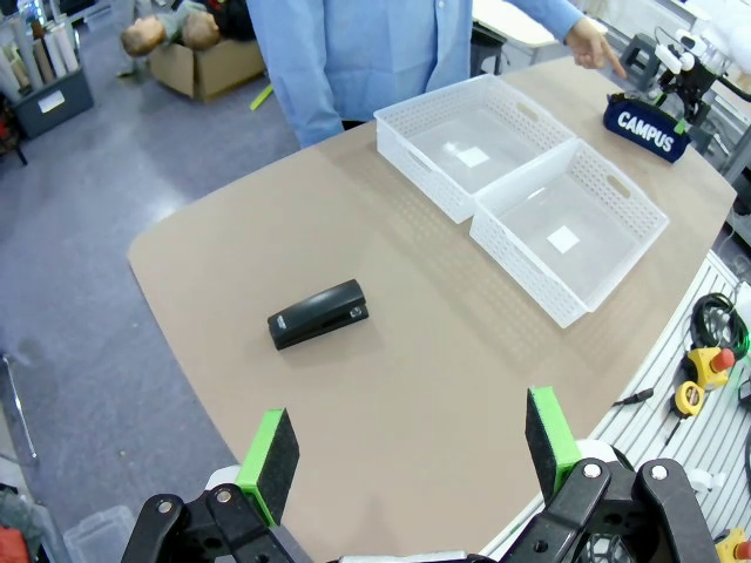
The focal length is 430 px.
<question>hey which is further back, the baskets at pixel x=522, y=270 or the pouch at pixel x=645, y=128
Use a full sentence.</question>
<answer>For the baskets at pixel x=522, y=270 versus the pouch at pixel x=645, y=128, the deeper object is the pouch.</answer>
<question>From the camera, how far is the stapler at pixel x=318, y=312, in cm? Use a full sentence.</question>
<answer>Along the camera's viewing axis, the stapler at pixel x=318, y=312 is 47.7cm out.</answer>
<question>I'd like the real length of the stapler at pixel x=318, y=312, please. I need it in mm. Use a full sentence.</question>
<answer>In real life, the stapler at pixel x=318, y=312 is about 114mm long.</answer>
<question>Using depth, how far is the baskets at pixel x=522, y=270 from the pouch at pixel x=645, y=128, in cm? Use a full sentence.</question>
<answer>The actual distance between the baskets at pixel x=522, y=270 and the pouch at pixel x=645, y=128 is close to 57.8cm.</answer>
